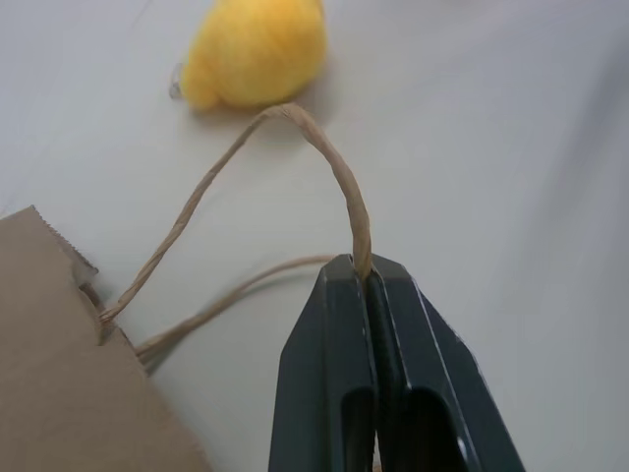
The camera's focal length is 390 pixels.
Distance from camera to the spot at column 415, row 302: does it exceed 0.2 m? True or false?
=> False.
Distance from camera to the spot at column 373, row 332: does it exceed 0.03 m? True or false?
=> True.
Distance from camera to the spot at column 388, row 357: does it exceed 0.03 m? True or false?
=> True.
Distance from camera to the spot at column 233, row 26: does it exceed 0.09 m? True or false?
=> True.
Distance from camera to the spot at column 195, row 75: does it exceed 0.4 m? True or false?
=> False.
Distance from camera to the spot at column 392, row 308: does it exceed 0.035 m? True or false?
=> True.
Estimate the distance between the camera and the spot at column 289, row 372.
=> It's about 0.06 m away.
